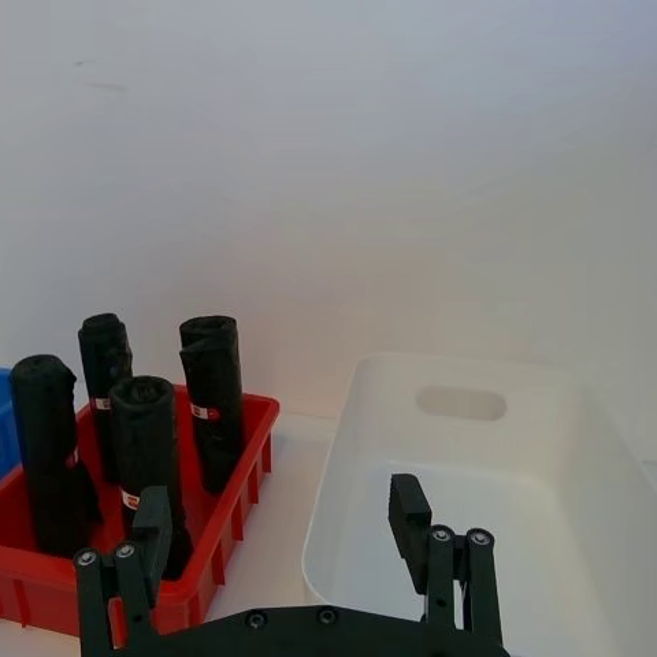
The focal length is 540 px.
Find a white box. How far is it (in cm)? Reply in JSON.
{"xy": [513, 452], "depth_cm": 48.8}
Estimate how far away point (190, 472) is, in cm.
51.4
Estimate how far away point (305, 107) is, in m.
0.50
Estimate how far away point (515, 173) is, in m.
0.47
